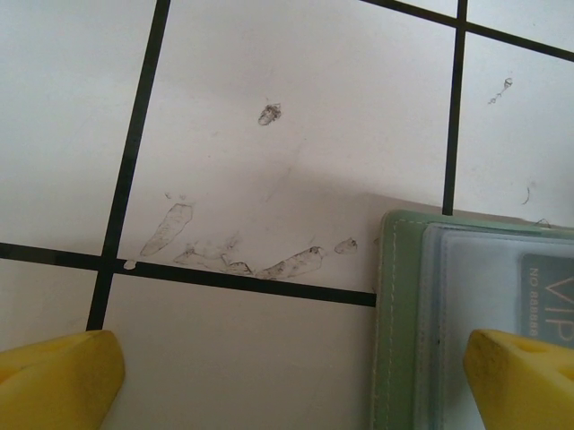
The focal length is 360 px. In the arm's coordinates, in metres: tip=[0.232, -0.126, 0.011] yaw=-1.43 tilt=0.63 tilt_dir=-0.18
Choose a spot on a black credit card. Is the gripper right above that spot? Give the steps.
Black credit card: pixel (547, 277)
Where the gripper would land: (284, 339)
Gap right in the picture ~ 0.077 m
Gap up in the picture ~ 0.017 m
Picture right, in the arm's axes = (cos(yaw), sin(yaw)) = (cos(-1.43), sin(-1.43)) = (0.140, -0.990)
Picture up, in the arm's axes = (-sin(yaw), cos(yaw)) = (0.990, 0.140)
Move = gap right * picture right + gap up * picture up = 0.077 * (0.140, -0.990) + 0.017 * (0.990, 0.140) = (0.028, -0.074) m
Target = tip + move = (0.232, -0.126) + (0.028, -0.074) = (0.260, -0.200) m
Length of the move = sqrt(0.028**2 + (-0.074)**2) = 0.079 m
Lined up (within 0.02 m)? 0.079 >= 0.02, so no
